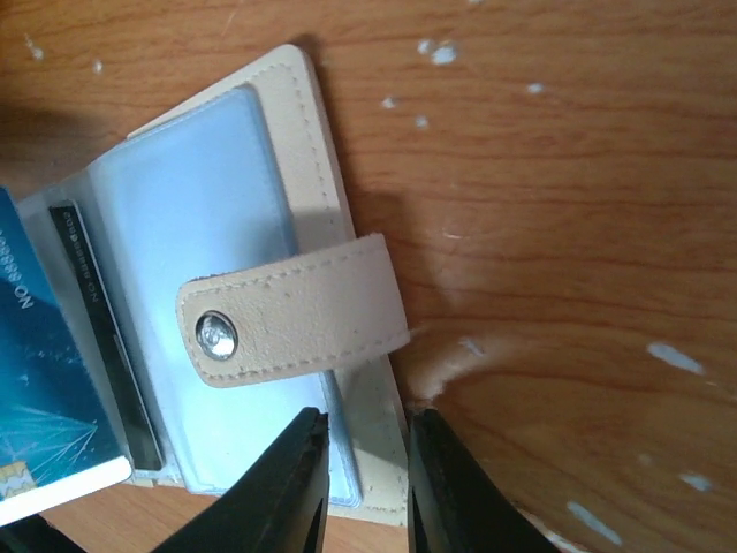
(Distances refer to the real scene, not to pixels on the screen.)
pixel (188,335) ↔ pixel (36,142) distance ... 11.2cm
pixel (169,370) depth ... 12.8cm
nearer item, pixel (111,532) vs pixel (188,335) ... pixel (188,335)
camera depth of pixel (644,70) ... 6.5cm
